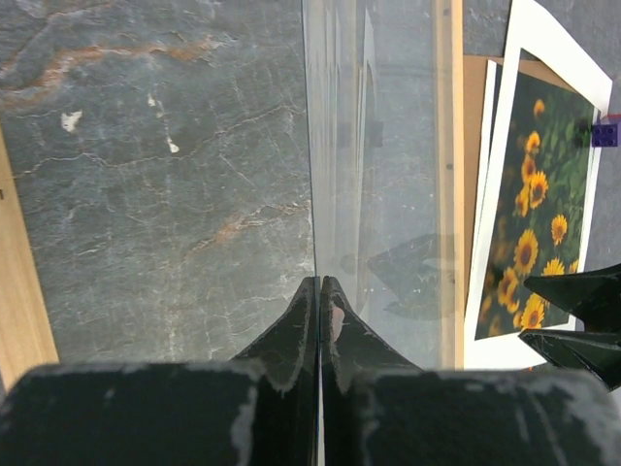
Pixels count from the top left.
**From the camera, how far is the point at (478, 364), in inches?**
It's about 17.4 inches away.

**Which one is more distant from the lens: the point at (525, 429) or the point at (221, 76)?**
Looks like the point at (221, 76).

**Length of the straight line joining the point at (610, 225) and the point at (85, 445), in inches?**
~31.3 inches

**Tell me the distance from the camera to the point at (610, 225). Report lengths in inches.**
Roughly 25.6 inches from the viewpoint.

